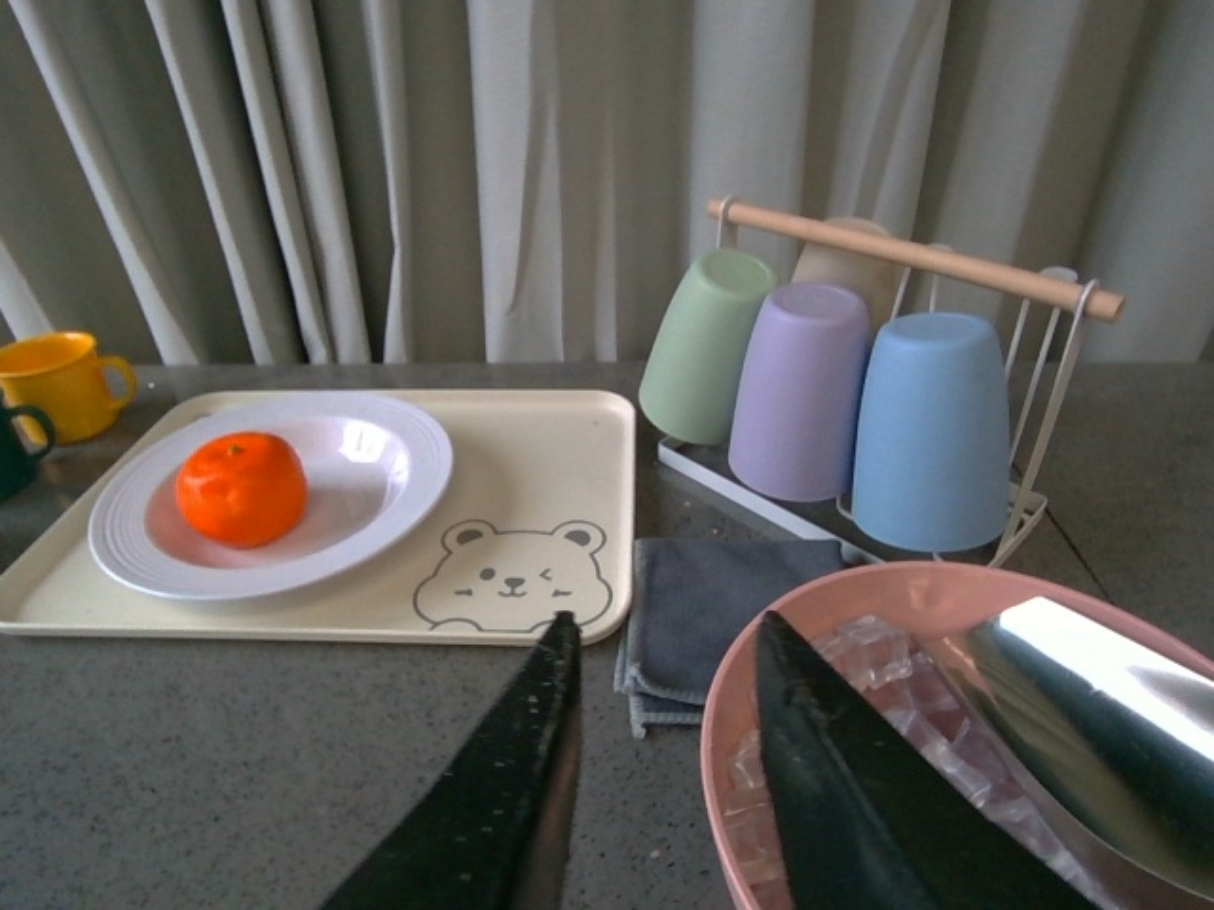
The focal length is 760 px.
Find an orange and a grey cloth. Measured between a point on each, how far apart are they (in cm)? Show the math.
Orange: pixel (241, 484), depth ≈ 44.5 cm
Grey cloth: pixel (697, 592), depth ≈ 42.1 cm
Gap across the image ≈ 27.3 cm
Depth gap = 44.5 - 42.1 = 2.4 cm
Distance = √(gap across the image² + depth gap²) = √(27.3² + 2.4²) = 27.4 cm
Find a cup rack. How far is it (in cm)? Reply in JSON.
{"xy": [1051, 289], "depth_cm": 36.9}
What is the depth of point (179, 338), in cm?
69.6
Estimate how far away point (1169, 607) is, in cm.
42.2
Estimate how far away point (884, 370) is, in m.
0.364
